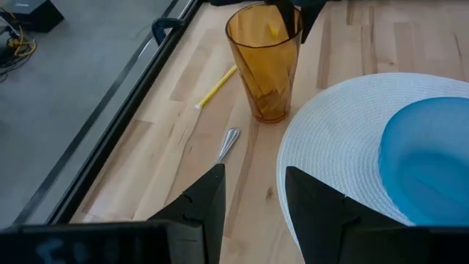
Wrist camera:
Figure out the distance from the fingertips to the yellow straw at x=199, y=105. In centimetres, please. Distance is 33.1 cm.
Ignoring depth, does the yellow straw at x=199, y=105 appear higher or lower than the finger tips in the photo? The yellow straw at x=199, y=105 is higher in the photo.
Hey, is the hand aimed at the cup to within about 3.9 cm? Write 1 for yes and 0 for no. 0
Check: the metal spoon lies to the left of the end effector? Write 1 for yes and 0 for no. 1
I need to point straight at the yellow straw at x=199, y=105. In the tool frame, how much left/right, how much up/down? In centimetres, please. It's 7.7 cm left and 4.2 cm down.
